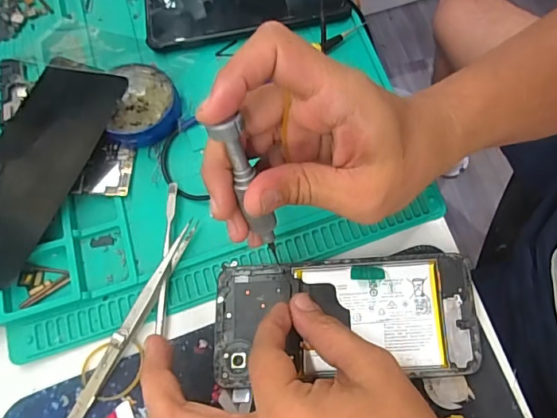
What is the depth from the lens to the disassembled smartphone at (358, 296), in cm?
29.3
